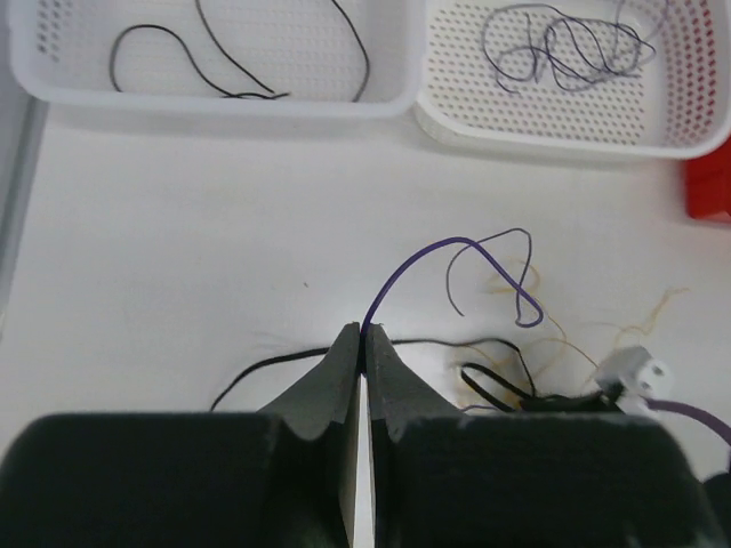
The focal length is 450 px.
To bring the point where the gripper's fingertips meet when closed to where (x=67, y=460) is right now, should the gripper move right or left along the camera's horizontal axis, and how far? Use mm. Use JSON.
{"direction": "left", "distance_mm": 20}

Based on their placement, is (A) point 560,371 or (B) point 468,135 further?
(A) point 560,371

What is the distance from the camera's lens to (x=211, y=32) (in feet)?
1.61

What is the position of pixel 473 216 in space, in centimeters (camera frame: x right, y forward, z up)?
(11.9, 50.7, 7.3)

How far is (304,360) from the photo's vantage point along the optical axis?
0.47 m

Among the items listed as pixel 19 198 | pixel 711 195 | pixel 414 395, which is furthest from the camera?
pixel 711 195

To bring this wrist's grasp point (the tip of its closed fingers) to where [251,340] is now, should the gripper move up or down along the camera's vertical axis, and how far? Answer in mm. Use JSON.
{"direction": "down", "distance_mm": 45}

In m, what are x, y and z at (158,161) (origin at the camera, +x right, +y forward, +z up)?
(-0.225, 0.476, 0.128)

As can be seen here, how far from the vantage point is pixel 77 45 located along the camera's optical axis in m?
0.44

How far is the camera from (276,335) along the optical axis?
1.539 feet

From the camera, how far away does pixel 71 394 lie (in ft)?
1.45

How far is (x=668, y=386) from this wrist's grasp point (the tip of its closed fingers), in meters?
0.29

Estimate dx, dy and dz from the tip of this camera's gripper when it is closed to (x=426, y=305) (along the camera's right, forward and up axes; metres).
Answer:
(0.065, 0.340, -0.009)

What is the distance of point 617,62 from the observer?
0.54m

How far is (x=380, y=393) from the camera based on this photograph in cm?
8.7

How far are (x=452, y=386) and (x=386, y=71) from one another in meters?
0.34

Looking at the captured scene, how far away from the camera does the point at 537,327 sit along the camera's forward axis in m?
0.50

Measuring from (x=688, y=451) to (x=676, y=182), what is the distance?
31.7 cm

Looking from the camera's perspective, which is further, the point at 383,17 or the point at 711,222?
the point at 711,222

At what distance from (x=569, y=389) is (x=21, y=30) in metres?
0.63

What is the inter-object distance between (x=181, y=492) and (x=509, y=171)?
1.764ft

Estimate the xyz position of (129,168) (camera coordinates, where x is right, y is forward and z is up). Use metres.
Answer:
(-0.253, 0.472, 0.120)

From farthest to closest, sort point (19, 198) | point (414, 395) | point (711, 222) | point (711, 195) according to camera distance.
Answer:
1. point (711, 222)
2. point (711, 195)
3. point (19, 198)
4. point (414, 395)

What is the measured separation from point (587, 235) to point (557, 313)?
10.0cm

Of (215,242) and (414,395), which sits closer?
(414,395)

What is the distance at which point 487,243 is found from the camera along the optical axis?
50.5cm

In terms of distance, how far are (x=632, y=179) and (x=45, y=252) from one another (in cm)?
66.0
